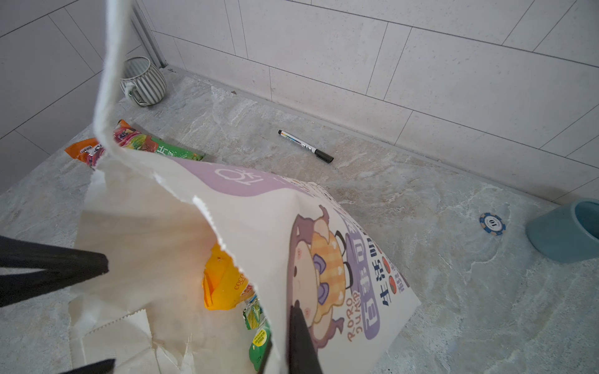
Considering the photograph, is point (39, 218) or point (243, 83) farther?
point (243, 83)

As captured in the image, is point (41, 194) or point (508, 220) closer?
point (508, 220)

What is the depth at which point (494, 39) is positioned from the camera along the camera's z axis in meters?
0.297

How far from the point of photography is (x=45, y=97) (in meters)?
0.494

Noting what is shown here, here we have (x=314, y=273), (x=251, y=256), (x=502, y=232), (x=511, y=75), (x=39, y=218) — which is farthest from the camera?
(x=39, y=218)

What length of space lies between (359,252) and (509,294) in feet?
1.144

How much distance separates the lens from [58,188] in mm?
443

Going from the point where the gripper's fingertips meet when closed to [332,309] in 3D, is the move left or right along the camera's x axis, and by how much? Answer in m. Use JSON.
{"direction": "right", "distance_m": 0.026}

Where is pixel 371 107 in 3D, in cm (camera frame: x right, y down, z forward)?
(18.1, -19.1, 45.7)

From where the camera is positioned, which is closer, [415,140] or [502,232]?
[502,232]

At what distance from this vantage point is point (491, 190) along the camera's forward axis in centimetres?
41.0

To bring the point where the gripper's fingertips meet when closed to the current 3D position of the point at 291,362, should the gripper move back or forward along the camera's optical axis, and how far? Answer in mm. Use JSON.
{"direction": "back", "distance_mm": 28}

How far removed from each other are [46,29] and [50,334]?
58.3 cm

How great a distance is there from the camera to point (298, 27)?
40.8 centimetres

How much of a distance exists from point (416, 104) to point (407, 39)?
0.112m

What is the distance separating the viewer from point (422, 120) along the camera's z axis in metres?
0.424

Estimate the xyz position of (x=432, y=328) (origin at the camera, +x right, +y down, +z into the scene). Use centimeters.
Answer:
(21.3, 17.5, 30.9)

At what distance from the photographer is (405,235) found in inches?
14.70

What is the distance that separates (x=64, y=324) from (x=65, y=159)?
35.0cm

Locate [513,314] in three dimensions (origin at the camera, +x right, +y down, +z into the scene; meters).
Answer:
(0.338, 0.158, 0.314)

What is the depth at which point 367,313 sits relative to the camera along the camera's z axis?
5.65 inches

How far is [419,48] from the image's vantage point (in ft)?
1.124

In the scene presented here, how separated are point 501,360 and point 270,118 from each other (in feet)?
1.875

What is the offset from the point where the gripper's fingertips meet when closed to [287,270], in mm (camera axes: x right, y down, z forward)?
(1, -21, 2)

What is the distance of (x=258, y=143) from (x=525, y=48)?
44.5 cm

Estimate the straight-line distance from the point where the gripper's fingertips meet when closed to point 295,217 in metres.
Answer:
0.051

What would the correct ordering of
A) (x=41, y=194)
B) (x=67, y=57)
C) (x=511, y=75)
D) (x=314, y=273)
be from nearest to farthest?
(x=314, y=273)
(x=511, y=75)
(x=41, y=194)
(x=67, y=57)
